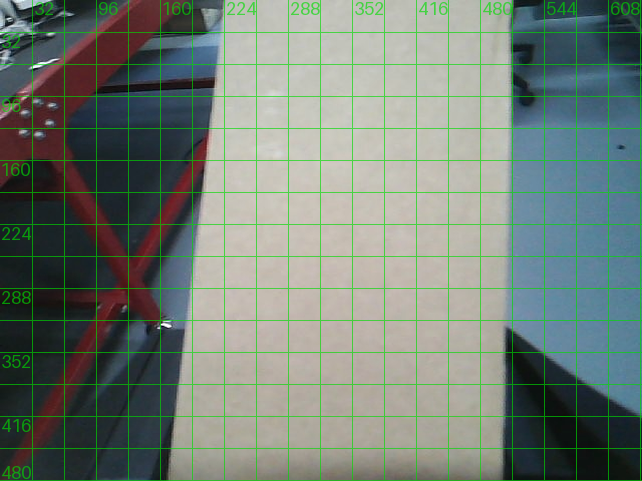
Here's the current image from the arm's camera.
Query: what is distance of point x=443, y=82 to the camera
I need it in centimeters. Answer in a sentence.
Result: Point x=443, y=82 appears at a camera distance of 8.5 cm.
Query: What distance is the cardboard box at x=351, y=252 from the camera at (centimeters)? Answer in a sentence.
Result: Along the camera's viewing axis, the cardboard box at x=351, y=252 is 8.1 cm out.
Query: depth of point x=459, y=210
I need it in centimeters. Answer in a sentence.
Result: The depth of point x=459, y=210 is 8.1 cm.
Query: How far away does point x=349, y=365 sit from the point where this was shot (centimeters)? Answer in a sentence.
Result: From the viewpoint of this photo, point x=349, y=365 is 7.9 cm away.
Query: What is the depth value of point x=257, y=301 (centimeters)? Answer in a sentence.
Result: From the look of it, point x=257, y=301 is 7.7 cm from the camera.
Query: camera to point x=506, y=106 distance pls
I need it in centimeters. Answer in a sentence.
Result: The estimated depth of point x=506, y=106 from the camera is 8.3 cm.
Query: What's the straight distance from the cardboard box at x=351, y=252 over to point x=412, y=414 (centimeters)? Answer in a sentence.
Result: In the real scene, the cardboard box at x=351, y=252 and point x=412, y=414 are separated by 2.6 cm, point to point.
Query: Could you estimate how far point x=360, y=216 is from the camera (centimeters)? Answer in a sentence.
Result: The distance between the camera and point x=360, y=216 comes out to 8.1 cm.
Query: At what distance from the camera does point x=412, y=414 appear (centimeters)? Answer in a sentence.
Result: The camera depth at point x=412, y=414 is 7.4 cm.
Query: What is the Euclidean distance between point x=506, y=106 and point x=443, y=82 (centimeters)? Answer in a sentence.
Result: In the real scene, point x=506, y=106 and point x=443, y=82 are separated by 1.1 cm, point to point.
